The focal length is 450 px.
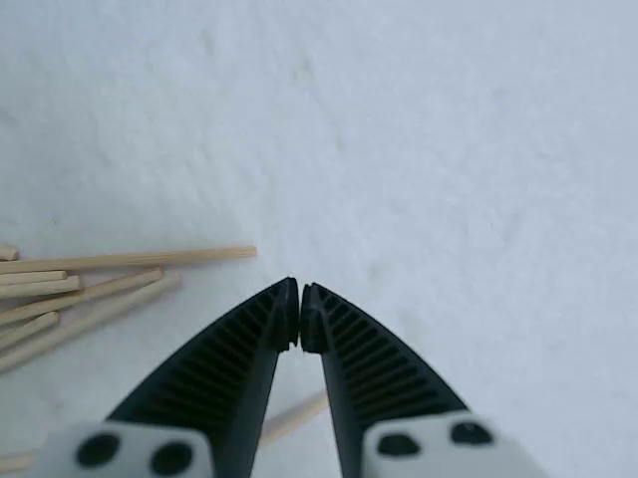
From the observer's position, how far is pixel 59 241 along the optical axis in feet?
0.634

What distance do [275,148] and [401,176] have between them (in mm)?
54

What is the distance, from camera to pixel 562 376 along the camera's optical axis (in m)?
0.195

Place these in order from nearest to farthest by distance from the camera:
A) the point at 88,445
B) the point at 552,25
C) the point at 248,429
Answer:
1. the point at 88,445
2. the point at 248,429
3. the point at 552,25

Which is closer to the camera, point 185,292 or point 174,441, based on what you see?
point 174,441

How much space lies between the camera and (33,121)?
189mm

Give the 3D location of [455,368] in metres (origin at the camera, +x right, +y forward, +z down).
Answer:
(0.055, 0.196, 0.056)

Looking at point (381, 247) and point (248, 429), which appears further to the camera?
point (381, 247)

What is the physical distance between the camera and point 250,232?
19.2 cm

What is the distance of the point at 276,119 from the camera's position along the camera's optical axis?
18.8cm

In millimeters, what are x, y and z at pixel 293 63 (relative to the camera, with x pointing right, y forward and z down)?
(-15, 186, -73)

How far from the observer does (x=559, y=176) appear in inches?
7.42

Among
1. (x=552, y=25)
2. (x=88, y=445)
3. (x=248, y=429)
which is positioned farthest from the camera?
(x=552, y=25)

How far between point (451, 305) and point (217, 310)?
10.1 centimetres

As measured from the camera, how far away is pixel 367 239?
19.2 centimetres

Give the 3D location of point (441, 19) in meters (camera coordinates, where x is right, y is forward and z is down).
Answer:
(0.046, 0.184, -0.090)

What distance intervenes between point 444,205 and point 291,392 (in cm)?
10.5

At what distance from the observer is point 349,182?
0.623 feet

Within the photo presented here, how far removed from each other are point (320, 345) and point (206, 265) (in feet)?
0.301

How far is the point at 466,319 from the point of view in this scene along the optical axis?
0.636 ft

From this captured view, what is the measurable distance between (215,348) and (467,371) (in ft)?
0.429

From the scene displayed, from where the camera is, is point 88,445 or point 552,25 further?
point 552,25
